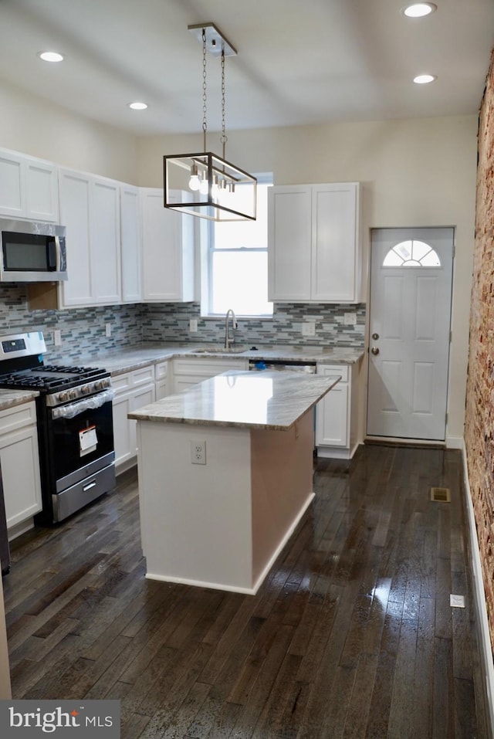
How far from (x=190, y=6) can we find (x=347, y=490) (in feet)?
10.5

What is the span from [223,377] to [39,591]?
167 cm

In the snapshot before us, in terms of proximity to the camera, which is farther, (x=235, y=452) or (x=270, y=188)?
(x=270, y=188)

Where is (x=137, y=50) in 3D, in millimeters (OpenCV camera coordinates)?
(-632, -1832, 3496)

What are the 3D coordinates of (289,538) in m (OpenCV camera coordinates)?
(0.25, 1.00, 3.58)

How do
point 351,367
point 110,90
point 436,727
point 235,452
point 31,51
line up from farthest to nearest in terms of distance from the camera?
point 351,367 > point 110,90 > point 31,51 > point 235,452 > point 436,727

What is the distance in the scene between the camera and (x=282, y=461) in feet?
11.4

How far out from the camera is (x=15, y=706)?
2.10 metres

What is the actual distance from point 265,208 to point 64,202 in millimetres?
2130

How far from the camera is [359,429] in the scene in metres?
5.60

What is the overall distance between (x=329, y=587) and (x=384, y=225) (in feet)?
11.1

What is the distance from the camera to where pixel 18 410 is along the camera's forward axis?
3510 millimetres

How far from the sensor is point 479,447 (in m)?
3.26

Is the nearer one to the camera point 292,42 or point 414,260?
point 292,42

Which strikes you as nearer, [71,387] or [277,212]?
[71,387]

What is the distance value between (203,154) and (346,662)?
2.33 meters

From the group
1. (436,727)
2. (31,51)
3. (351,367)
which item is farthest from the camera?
(351,367)

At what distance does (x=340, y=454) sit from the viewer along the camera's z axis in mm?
5242

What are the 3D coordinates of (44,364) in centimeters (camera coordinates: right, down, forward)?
(-154, -4, 462)

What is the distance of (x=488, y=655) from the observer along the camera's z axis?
2299mm

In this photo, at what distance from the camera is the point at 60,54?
354cm

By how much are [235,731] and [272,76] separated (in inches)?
145

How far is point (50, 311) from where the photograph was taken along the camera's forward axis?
4680 millimetres
